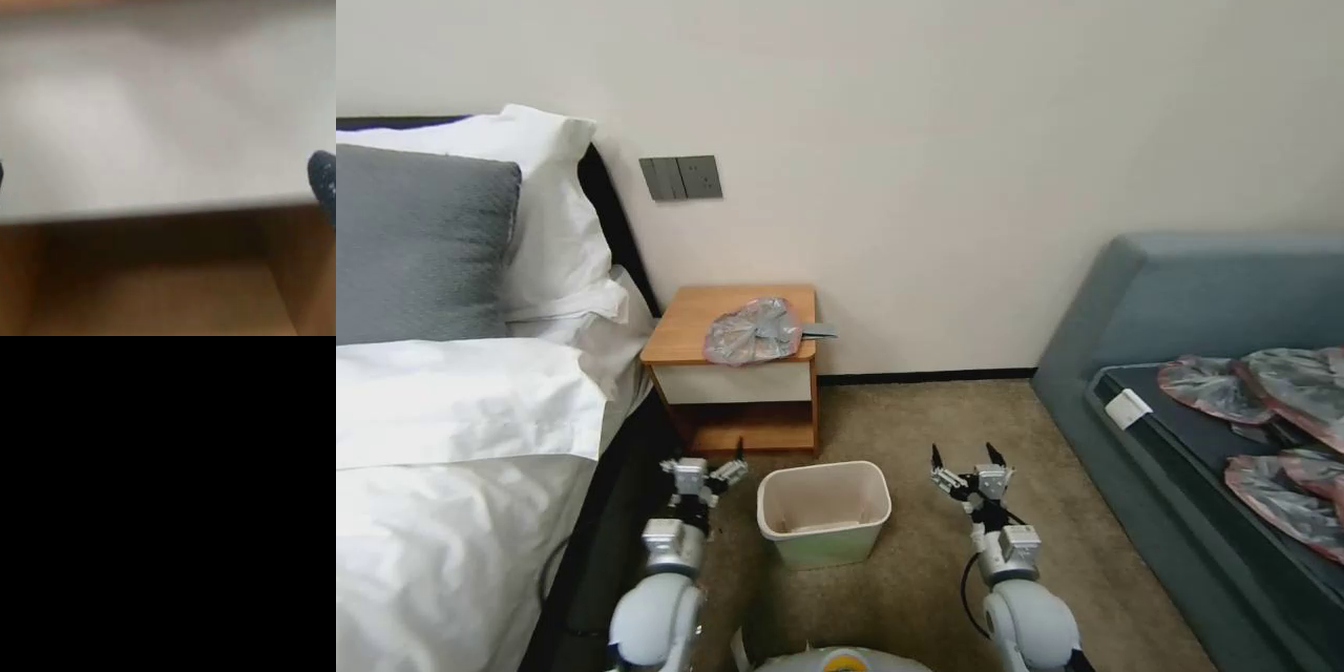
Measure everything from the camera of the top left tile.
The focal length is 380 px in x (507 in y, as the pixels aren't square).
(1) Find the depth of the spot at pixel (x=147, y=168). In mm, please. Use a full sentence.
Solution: In this image, the depth of the spot at pixel (x=147, y=168) is roughly 348 millimeters.
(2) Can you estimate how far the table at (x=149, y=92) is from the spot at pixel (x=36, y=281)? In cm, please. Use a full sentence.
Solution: The Euclidean distance from the spot at pixel (x=36, y=281) to the table at (x=149, y=92) measures 37.0 centimeters.
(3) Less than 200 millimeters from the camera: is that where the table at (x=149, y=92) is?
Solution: No.
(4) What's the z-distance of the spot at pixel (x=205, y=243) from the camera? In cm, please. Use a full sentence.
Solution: The z-distance from the camera to the spot at pixel (x=205, y=243) is 66.8 centimeters.
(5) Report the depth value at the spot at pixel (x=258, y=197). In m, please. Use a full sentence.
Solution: In this image, the depth of the spot at pixel (x=258, y=197) is roughly 0.372 meters.
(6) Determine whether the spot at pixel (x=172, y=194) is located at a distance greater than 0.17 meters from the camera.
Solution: Yes.
